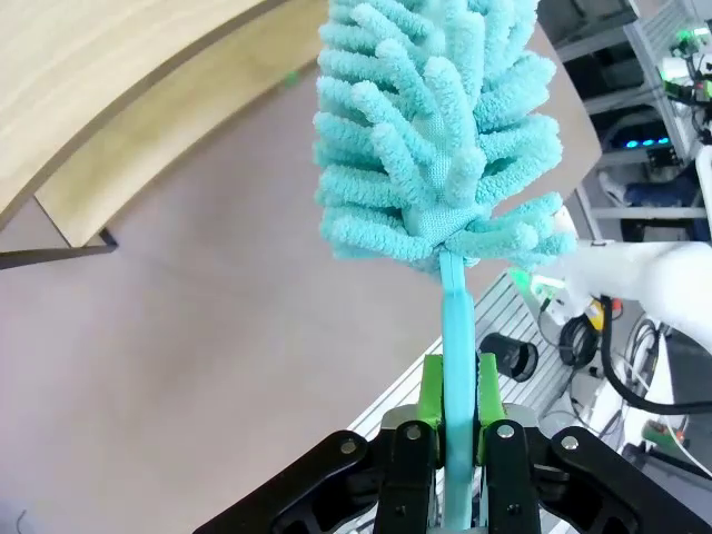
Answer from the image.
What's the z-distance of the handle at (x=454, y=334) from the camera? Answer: 0.117 meters.
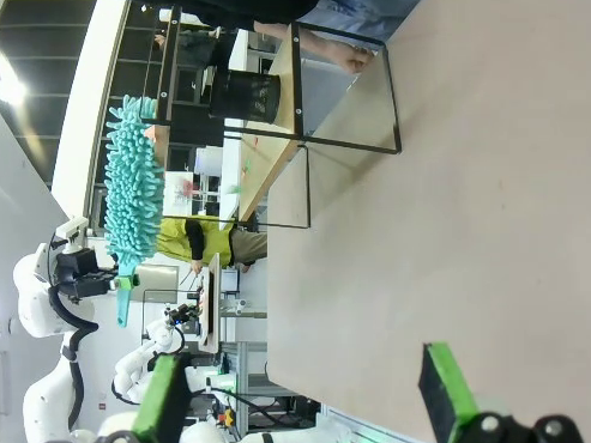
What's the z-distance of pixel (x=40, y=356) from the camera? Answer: 3.698 meters.
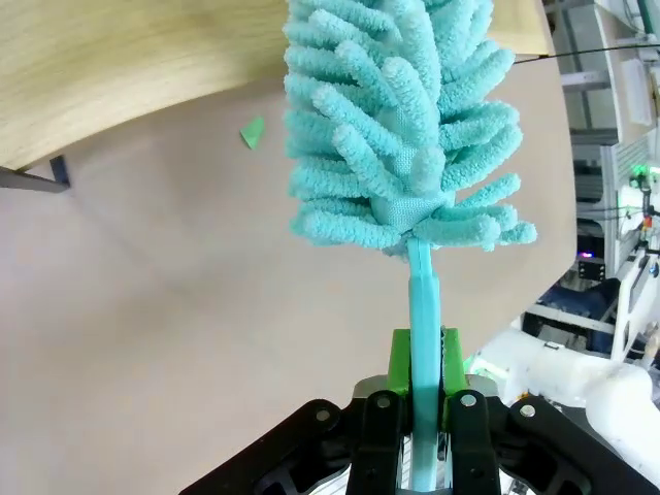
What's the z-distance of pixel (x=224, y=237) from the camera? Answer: 0.312 meters.
